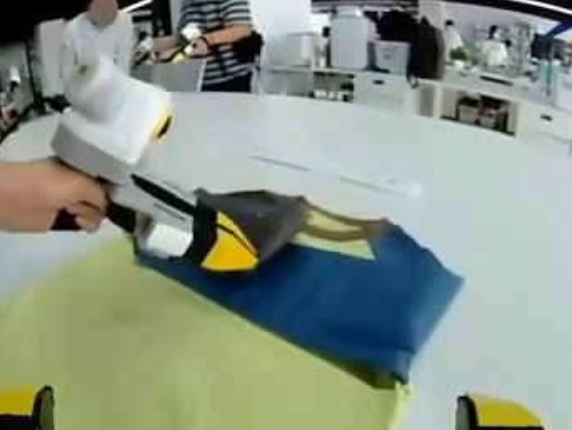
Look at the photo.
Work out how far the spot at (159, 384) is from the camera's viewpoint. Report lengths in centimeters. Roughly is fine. 21 centimeters
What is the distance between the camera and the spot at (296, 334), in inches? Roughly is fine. 10 inches
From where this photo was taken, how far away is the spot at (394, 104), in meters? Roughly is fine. 2.23 meters
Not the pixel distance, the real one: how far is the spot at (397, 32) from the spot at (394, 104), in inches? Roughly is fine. 22 inches
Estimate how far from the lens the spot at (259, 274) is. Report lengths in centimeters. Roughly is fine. 32 centimeters
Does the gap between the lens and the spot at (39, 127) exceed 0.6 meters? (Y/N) Y
